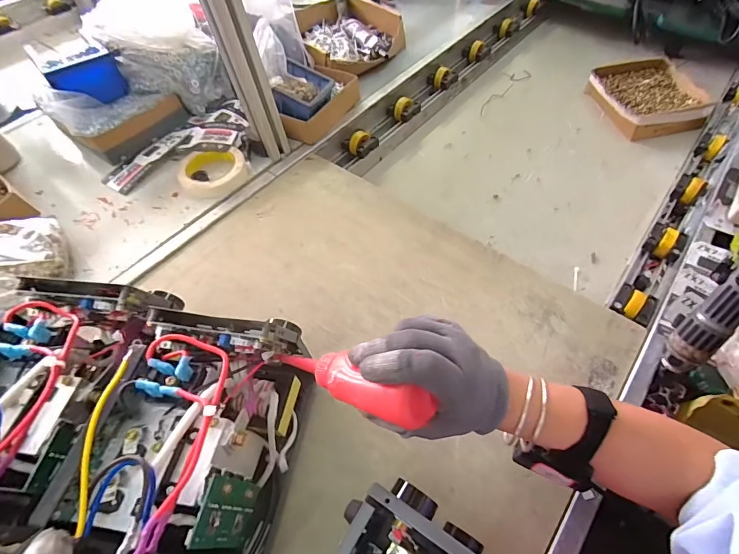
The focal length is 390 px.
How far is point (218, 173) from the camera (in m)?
0.645
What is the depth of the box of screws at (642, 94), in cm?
88.2
